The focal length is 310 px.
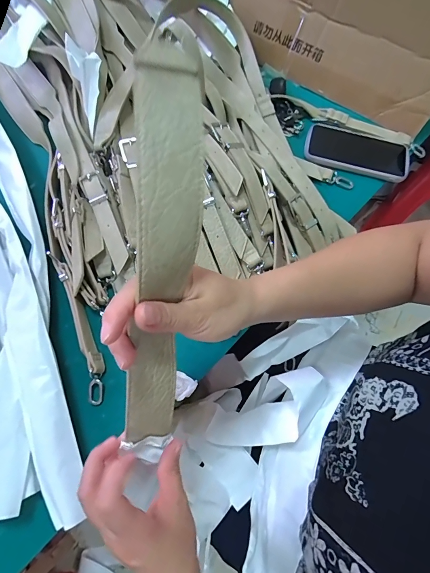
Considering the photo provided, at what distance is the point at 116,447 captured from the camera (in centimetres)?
27.0

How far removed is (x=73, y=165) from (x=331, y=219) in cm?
39.3

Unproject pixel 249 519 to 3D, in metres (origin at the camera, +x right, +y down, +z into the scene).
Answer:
(0.048, 0.324, 0.431)

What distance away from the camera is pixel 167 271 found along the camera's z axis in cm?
19.3

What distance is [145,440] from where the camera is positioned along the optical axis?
277 mm

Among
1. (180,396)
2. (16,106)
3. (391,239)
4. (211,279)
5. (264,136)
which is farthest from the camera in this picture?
(16,106)

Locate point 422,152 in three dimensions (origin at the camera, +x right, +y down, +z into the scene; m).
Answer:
(0.367, -0.238, 0.548)

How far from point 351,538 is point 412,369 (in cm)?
12.3

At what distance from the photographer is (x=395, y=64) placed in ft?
1.73

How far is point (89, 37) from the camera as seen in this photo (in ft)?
1.85

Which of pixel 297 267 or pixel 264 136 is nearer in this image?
pixel 297 267

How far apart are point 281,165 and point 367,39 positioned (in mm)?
285

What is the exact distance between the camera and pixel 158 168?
176 millimetres

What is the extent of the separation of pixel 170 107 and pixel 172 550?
0.32 m

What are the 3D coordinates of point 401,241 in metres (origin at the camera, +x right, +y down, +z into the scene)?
(0.181, -0.044, 0.300)

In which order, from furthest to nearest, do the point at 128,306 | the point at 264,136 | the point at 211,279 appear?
1. the point at 264,136
2. the point at 211,279
3. the point at 128,306

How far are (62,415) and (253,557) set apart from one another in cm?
33.0

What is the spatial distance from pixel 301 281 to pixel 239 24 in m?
0.59

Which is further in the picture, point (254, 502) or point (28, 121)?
point (28, 121)

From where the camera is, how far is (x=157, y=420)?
0.890ft

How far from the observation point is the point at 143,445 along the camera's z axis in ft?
0.91

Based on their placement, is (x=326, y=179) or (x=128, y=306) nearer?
(x=128, y=306)

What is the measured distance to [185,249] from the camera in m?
0.19
